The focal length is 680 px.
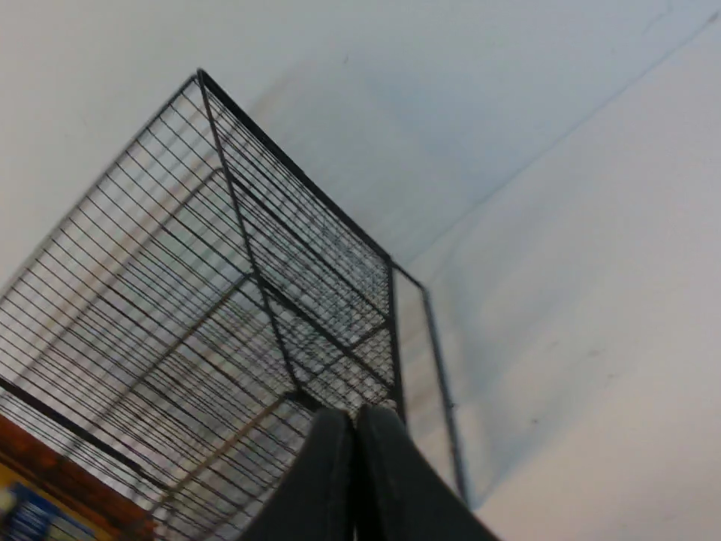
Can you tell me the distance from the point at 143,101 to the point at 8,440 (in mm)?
284

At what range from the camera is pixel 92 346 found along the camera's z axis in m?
0.67

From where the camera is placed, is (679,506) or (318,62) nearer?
(679,506)

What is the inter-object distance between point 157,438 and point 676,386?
557 millimetres

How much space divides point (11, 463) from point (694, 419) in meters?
0.45

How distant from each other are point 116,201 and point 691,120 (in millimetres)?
459

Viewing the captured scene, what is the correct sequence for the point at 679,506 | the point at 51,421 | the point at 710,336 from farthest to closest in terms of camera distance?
the point at 51,421
the point at 710,336
the point at 679,506

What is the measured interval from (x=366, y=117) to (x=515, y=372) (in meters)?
0.25

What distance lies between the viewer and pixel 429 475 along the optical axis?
3.58 inches

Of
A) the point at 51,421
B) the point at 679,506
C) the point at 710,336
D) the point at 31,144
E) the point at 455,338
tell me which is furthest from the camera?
the point at 51,421

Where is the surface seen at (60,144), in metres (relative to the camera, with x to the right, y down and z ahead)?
(-0.255, -0.107, 0.574)

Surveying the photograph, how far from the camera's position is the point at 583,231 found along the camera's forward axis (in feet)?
1.53

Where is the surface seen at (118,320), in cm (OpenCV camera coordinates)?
(-24.0, 4.9, 66.5)

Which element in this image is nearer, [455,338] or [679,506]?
[679,506]

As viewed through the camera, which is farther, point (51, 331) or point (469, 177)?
point (51, 331)

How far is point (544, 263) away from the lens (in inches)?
18.81

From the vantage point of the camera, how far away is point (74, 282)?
64.3 cm

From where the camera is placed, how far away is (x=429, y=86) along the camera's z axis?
55.1 cm

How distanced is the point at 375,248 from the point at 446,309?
76mm

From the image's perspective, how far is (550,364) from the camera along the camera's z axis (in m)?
0.41

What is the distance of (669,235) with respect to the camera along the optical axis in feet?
1.33

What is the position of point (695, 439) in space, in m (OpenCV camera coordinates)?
(0.147, 0.074, 0.307)

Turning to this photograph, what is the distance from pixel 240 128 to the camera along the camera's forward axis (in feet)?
1.70
